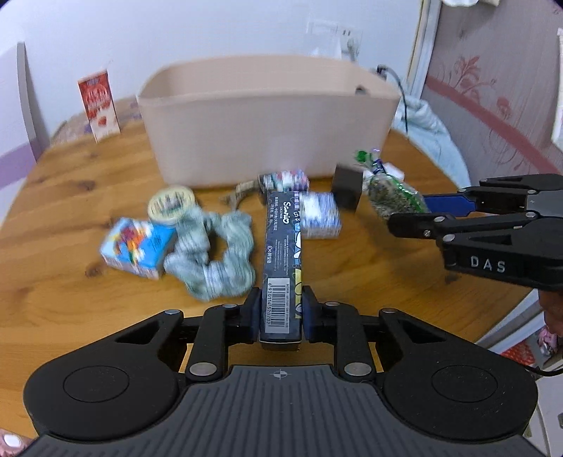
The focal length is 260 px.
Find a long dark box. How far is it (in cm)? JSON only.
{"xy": [280, 316], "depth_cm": 12.5}
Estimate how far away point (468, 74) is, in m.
0.52
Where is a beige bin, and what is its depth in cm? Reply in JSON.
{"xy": [225, 119], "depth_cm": 22.0}
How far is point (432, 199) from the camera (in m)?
0.18
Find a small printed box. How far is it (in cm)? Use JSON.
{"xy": [135, 246], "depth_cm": 20.8}
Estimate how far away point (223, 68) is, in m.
0.34
